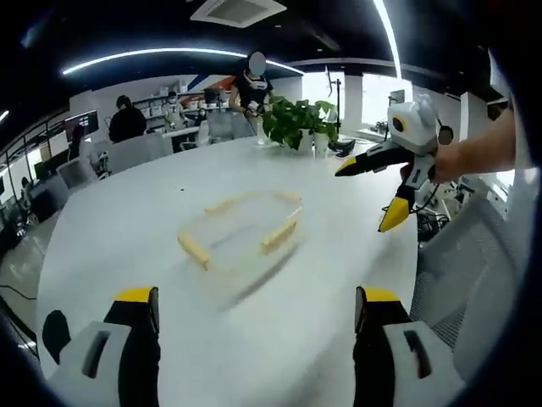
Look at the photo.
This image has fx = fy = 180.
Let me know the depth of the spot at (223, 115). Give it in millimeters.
2599 mm.
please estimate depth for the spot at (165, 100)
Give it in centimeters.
387.5 cm.
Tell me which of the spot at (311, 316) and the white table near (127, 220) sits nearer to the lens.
The spot at (311, 316).
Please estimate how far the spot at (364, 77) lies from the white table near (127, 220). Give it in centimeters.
607.9 cm.
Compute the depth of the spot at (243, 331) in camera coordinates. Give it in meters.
0.165 m.
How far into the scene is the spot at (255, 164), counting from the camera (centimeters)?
70.4 cm.
